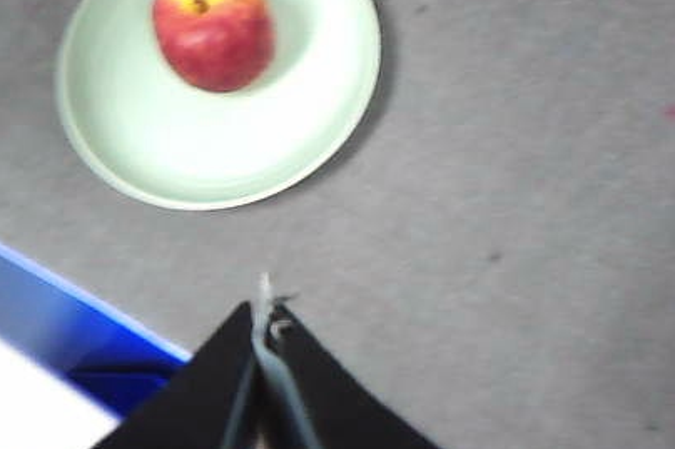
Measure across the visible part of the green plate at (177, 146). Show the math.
Physical span ≈ 20.2 cm
Edge pixels: (59, 103), (378, 23)
Span in the image = √((378 - 59)² + (103 - 23)²) = 329 px
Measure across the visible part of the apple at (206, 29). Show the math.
Physical span ≈ 6.5 cm
Edge pixels: (159, 44), (267, 11)
Span in the image = √((267 - 159)² + (44 - 11)²) = 113 px
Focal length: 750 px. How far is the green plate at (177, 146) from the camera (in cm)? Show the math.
Distance from the camera = focal length · physical span / span in the image = 750 · 20.2 / 329 = 46.0 cm
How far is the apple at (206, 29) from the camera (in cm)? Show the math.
Distance from the camera = focal length · physical span / span in the image = 750 · 6.5 / 113 = 43.1 cm
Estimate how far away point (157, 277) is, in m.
0.446
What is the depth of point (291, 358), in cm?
10.6
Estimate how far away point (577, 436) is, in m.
0.385
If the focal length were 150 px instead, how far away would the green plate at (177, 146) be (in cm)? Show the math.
Distance from the camera = focal length · physical span / span in the image = 150 · 20.2 / 329 = 9.2 cm
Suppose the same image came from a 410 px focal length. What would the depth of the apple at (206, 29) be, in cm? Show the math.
Distance from the camera = focal length · physical span / span in the image = 410 · 6.5 / 113 = 23.6 cm
